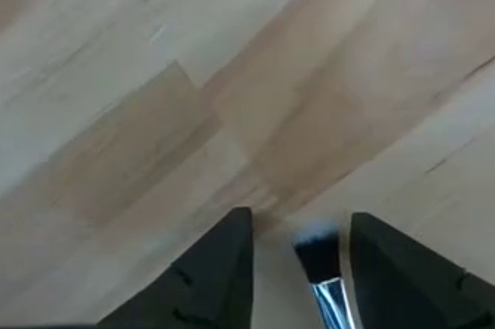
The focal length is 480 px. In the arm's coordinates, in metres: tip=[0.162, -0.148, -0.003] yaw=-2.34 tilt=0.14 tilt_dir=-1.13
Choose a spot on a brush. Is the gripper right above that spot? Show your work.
Brush: pixel (316, 244)
Going straight down, the gripper lands at: (304, 220)
Offset right in the image ~ 0.003 m
Offset up in the image ~ -0.006 m
Image right, in the arm's axes = (cos(yaw), sin(yaw)) = (cos(-2.34), sin(-2.34)) = (-0.696, -0.718)
Image up, in the arm's axes = (-sin(yaw), cos(yaw)) = (0.718, -0.696)
Move = offset right * image right + offset up * image up = 0.003 * (-0.696, -0.718) + (-0.006) * (0.718, -0.696) = (-0.006, 0.002) m
New position = tip + move = (0.162, -0.148) + (-0.006, 0.002) = (0.156, -0.146) m
Length of the move = sqrt((-0.006)**2 + 0.002**2) = 0.006 m
Lined up (within 0.02 m)? 0.006 < 0.02, so yes
